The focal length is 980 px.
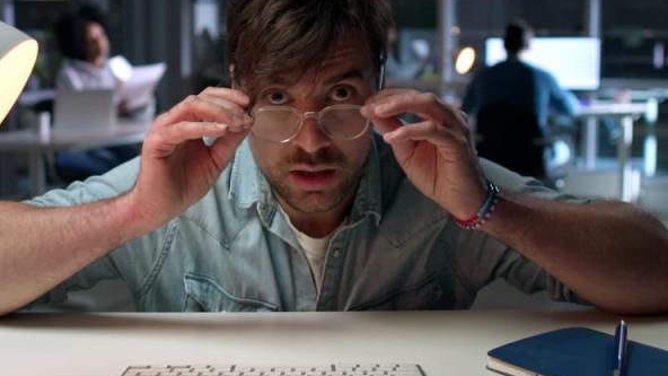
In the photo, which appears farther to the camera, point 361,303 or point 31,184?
point 31,184

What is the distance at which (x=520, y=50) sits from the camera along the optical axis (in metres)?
6.30

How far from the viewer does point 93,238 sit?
1.57 metres

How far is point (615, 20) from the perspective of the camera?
8.13m

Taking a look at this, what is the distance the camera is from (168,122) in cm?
146

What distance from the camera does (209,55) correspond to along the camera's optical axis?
7.86m

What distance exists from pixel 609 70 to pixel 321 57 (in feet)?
22.5

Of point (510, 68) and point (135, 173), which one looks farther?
point (510, 68)

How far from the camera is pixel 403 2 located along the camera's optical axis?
8.16 metres

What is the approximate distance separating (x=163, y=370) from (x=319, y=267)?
0.52m

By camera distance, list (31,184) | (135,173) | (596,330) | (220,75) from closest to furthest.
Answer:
(596,330) → (135,173) → (31,184) → (220,75)

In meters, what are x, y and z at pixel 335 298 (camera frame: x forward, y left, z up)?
(1.75, 0.00, -0.20)

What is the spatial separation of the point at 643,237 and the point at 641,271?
78mm

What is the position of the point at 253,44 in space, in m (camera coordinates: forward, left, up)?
(1.69, 0.14, 0.25)

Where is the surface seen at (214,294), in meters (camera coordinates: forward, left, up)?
(1.75, 0.21, -0.19)

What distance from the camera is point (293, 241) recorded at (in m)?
1.72

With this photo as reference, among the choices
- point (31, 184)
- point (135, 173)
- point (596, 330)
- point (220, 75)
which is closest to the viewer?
point (596, 330)

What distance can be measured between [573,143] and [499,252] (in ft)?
17.6

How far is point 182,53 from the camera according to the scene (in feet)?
26.7

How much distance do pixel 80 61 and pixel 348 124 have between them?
4.83 m

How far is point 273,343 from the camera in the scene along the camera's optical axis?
1474 mm

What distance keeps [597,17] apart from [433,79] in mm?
1365

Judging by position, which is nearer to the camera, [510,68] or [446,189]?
[446,189]
